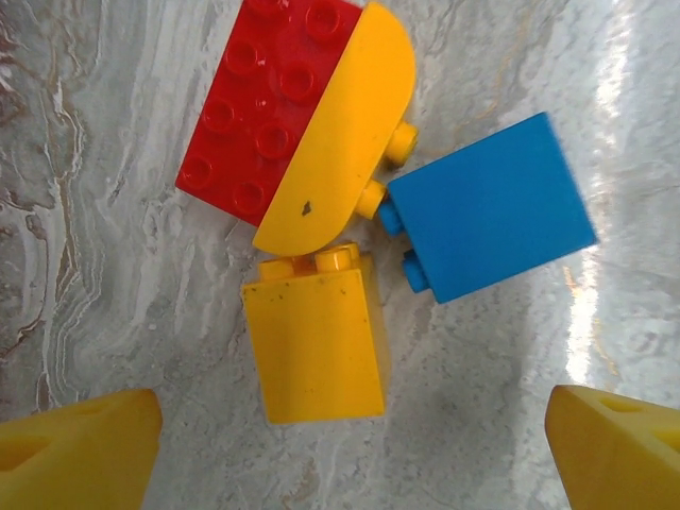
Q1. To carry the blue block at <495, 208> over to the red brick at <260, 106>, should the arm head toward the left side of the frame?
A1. Yes.

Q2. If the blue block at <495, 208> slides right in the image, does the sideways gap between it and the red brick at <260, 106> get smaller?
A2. No.

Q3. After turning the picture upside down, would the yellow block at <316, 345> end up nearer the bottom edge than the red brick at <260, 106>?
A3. No.

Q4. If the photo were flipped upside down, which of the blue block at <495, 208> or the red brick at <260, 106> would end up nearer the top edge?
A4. The blue block.

